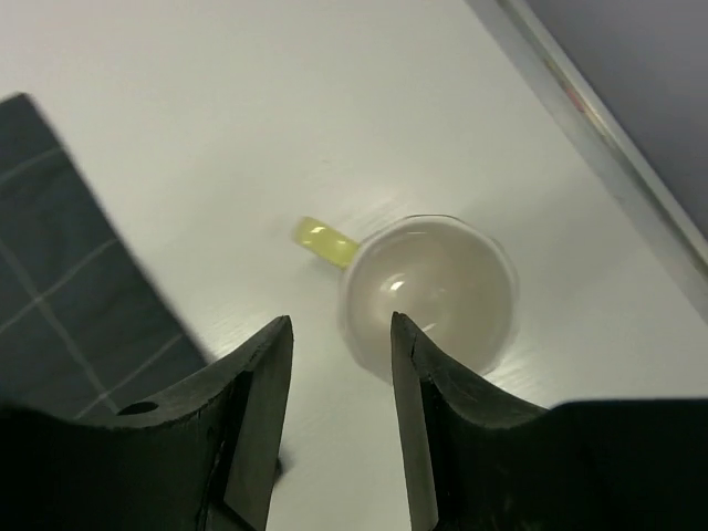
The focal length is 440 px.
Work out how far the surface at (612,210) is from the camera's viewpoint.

31.9 cm.

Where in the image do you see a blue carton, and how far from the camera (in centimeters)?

No blue carton visible.

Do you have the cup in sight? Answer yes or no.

Yes.

